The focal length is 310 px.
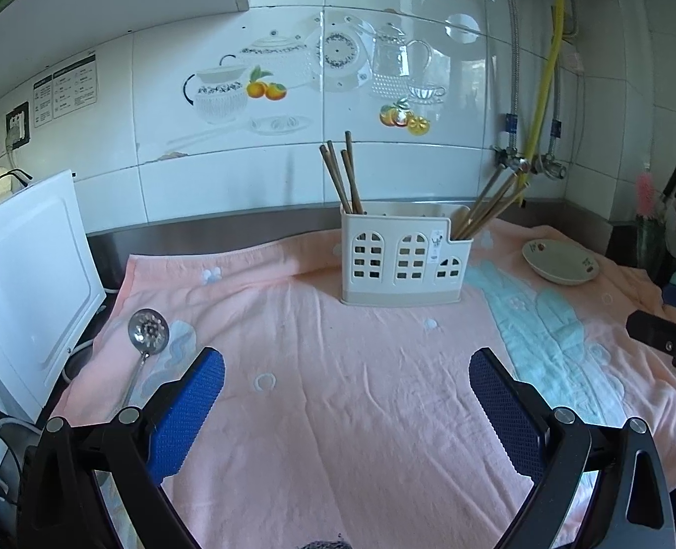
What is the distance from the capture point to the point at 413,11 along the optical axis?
0.38 meters

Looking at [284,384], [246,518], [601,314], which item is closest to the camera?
[246,518]

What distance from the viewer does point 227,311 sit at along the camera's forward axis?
0.43m

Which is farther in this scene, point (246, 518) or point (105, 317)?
point (105, 317)

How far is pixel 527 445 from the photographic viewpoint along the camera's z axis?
2.45 inches

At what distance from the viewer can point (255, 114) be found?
1.418 ft

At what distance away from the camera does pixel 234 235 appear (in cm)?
50.0

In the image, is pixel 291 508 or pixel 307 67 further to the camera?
pixel 307 67

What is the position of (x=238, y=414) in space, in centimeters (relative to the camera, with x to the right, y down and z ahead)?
(-10.4, 14.7, 28.4)

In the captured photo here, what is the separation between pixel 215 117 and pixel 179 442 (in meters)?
0.48

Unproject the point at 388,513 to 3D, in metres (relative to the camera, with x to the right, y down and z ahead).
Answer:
(0.039, 0.199, 0.194)

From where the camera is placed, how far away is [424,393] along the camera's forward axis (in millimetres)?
310

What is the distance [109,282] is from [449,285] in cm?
62.3

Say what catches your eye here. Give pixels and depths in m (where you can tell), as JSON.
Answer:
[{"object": "white utensil holder", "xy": [405, 256], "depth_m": 0.416}, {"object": "white appliance", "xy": [12, 271]}, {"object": "slotted metal spoon", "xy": [147, 334], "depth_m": 0.350}, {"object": "pink towel", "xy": [343, 390], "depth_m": 0.319}, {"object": "small white dish", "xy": [559, 261], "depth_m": 0.544}]

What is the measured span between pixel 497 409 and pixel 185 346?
1.257ft

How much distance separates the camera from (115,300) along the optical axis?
17.78 inches

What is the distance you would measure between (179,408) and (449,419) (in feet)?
0.92

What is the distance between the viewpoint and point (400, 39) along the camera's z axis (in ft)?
1.34
